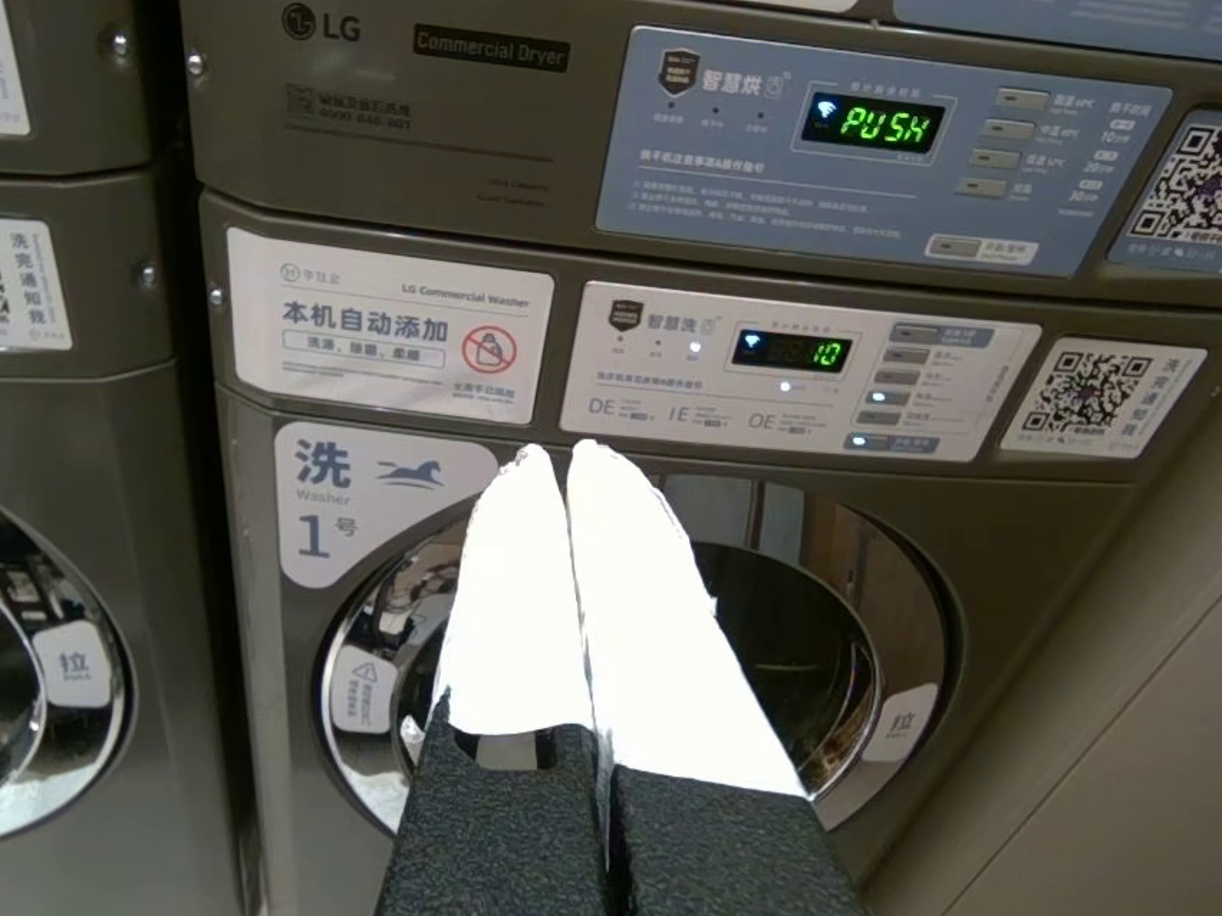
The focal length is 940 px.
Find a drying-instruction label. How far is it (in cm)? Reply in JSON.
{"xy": [384, 330], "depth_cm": 56.0}
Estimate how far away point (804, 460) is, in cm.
61.6
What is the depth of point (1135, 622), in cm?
75.9
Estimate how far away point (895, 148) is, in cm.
48.2
